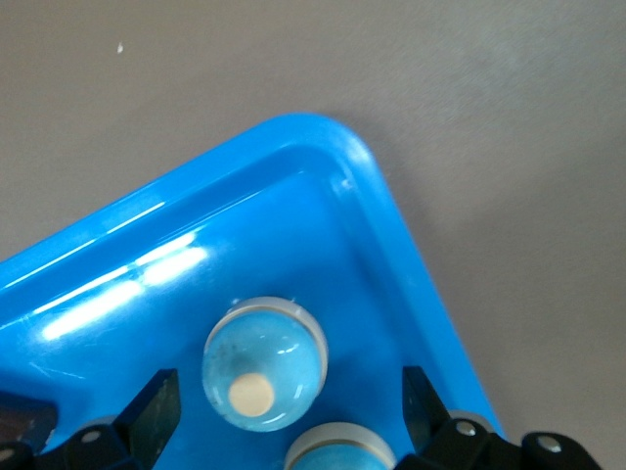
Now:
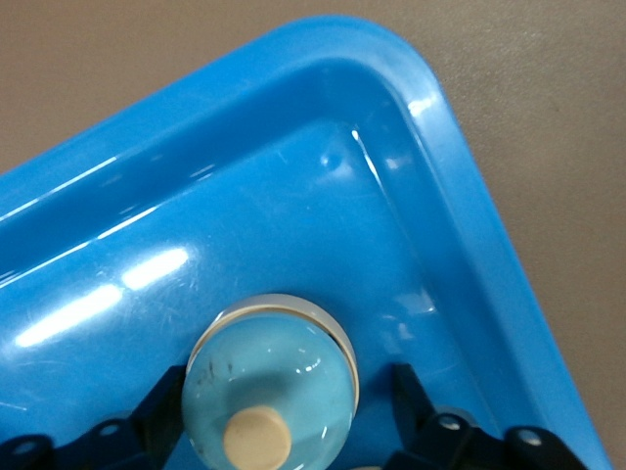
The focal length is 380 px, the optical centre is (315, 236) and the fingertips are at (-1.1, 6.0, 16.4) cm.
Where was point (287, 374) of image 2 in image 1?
[273, 353]
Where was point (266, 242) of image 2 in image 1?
[262, 258]
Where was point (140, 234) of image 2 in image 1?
[171, 254]
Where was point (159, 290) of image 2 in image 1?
[186, 293]
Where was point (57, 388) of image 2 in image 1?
[106, 362]
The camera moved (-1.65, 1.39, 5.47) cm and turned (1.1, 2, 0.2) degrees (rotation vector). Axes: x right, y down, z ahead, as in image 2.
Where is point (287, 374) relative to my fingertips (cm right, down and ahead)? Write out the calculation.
Match in image 1: (273, 353)
Lens distortion: small
With the camera's turn undone = (273, 353) rotated by (-1.1, -2, -0.2) degrees = (260, 362)
Parallax in x = 260 - 287 = -27 px
Pixels from centre = 260 - 315 = -55 px
Depth = (focal length * move right - pixels from centre * move ahead) / parallax = (380 * (-1.65) - (-55) * 5.47) / (-27) = (-627 - (-300.85)) / (-27) = -326.15 / (-27) = 12.1 cm
Right of the camera = (x - centre x) * depth / focal length = (287 - 315) * 12.1 / 380 = -0.9 cm
Down from the camera = (y - centre y) * depth / focal length = (374 - 236) * 12.1 / 380 = 4.4 cm
Offset = (right, down, depth) - fingertips = (-0.9, 4.4, 12.1) - (-1.1, 6.0, 16.4) = (0.2, -1.6, -4.3) cm
If I closed now, would that point be between the fingertips? no
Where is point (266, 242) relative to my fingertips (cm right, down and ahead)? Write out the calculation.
Match in image 1: (262, 258)
Lens distortion: small
With the camera's turn undone = (262, 258) rotated by (-1.1, -2, -0.2) degrees = (248, 266)
Parallax in y = 266 - 242 = 24 px
Pixels from centre = 266 - 236 = 30 px
Depth = (focal length * move down - pixels from centre * move ahead) / parallax = (380 * 1.39 - 30 * 5.47) / 24 = (528.2 - 164.1) / 24 = 364.1 / 24 = 15.2 cm
Right of the camera = (x - centre x) * depth / focal length = (266 - 315) * 15.2 / 380 = -2.0 cm
Down from the camera = (y - centre y) * depth / focal length = (242 - 236) * 15.2 / 380 = 0.2 cm
Offset = (right, down, depth) - fingertips = (-2.0, 0.2, 15.2) - (-1.1, 6.0, 16.4) = (-0.9, -5.8, -1.2) cm
If I closed now, would that point be between the fingertips? no
